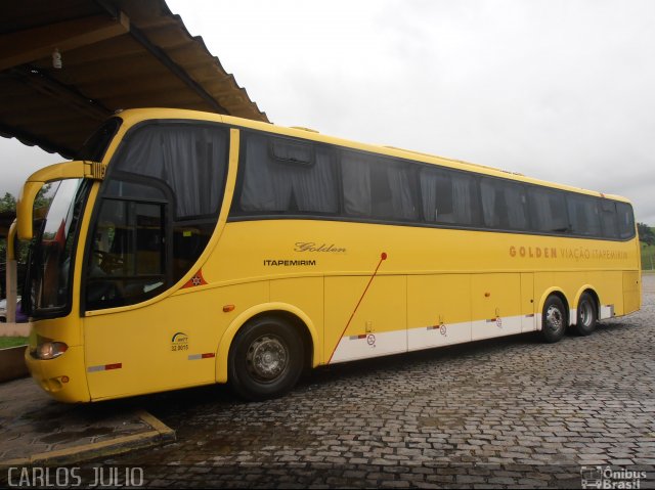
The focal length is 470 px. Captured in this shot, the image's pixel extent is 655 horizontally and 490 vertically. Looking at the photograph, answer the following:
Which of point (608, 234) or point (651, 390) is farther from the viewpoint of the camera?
point (608, 234)

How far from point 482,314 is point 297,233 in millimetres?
4277

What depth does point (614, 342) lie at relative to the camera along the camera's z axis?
10164 mm

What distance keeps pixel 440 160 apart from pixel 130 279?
219 inches

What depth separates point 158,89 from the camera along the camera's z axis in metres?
7.14

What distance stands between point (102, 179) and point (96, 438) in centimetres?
250

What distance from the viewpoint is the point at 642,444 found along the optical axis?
14.0 ft

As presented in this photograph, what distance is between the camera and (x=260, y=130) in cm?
601

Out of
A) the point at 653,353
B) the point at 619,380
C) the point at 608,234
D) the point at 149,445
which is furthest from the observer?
the point at 608,234

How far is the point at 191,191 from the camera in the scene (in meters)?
5.36

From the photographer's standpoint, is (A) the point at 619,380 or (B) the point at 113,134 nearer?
(B) the point at 113,134

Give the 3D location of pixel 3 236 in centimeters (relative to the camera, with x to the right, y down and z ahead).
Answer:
(-799, -20, 1169)

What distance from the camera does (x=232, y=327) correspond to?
17.9 feet

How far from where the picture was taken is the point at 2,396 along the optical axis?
629cm

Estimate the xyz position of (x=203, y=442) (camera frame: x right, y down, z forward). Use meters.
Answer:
(-1.17, 1.86, 4.47)

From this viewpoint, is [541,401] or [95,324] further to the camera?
[541,401]

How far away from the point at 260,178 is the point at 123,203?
168cm

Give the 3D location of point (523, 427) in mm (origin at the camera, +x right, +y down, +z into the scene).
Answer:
(1962, 1824, 4742)

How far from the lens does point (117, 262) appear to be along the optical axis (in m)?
4.81

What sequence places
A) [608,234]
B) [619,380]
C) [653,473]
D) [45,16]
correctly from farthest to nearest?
[608,234] → [619,380] → [45,16] → [653,473]

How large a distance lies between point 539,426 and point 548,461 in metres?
0.91

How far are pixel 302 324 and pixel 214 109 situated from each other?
165 inches

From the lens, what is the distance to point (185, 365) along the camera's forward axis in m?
5.13
